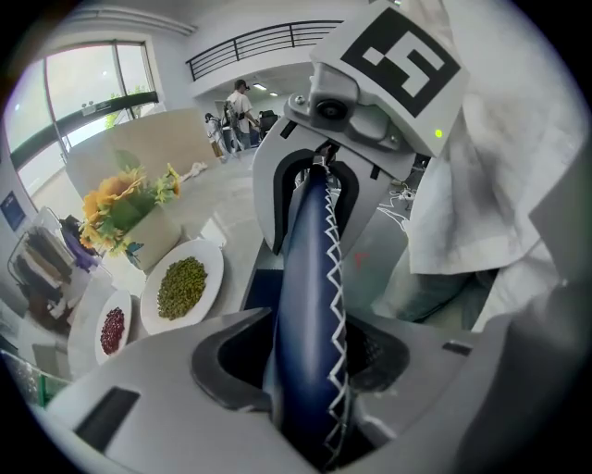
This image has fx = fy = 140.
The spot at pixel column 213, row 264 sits 166 mm from the camera.
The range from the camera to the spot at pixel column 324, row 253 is 70 mm.
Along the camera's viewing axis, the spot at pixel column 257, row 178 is 115 mm out.
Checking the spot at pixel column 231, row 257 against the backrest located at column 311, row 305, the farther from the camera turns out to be the spot at pixel column 231, row 257.
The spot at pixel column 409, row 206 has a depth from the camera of 1282 mm.
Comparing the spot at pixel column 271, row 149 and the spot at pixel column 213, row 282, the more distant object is the spot at pixel column 213, row 282.
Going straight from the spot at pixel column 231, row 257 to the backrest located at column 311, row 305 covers 159 mm.
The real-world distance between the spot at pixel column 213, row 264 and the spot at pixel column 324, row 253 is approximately 161 mm.
